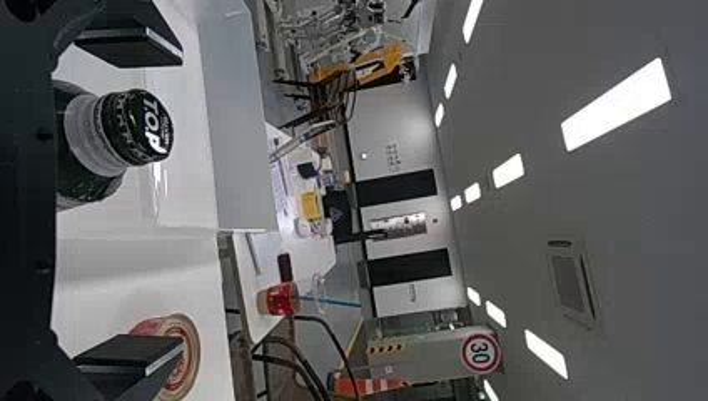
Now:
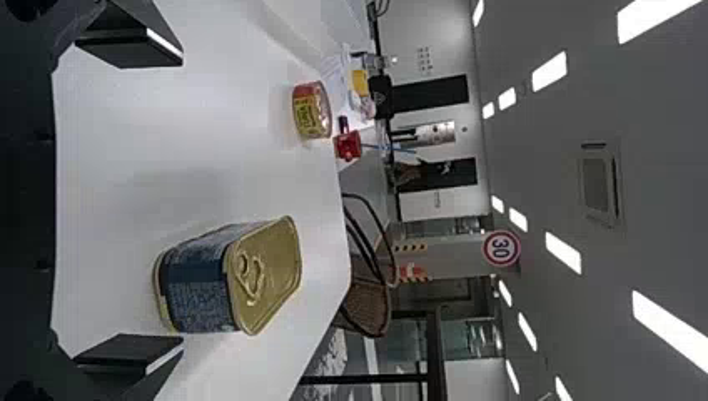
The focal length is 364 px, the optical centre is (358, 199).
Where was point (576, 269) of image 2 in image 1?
[562, 373]
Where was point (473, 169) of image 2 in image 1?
[446, 260]
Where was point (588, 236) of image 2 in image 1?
[569, 337]
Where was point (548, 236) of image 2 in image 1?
[528, 334]
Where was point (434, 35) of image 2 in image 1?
[401, 133]
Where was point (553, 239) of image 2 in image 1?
[533, 338]
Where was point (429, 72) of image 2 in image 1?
[398, 167]
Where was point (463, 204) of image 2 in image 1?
[439, 297]
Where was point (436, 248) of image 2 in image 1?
[414, 348]
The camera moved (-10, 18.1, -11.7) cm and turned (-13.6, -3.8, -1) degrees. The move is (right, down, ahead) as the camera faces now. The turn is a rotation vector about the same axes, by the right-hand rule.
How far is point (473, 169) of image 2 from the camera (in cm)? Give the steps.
Same point in image 1: (446, 260)
Lens distortion: small
With the camera's turn undone = (446, 260) rotated by (13.6, 3.8, 1) degrees = (471, 175)
Shift in y = 175 - 169 = 6 px, too small to triangulate
Depth ≈ 889.3 cm
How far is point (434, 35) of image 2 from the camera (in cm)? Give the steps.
Same point in image 1: (401, 133)
Lens distortion: small
With the camera's turn undone = (401, 133) rotated by (13.6, 3.8, 1) degrees = (432, 38)
Shift in y = 38 - 35 = 3 px, too small to triangulate
Depth ≈ 819.8 cm
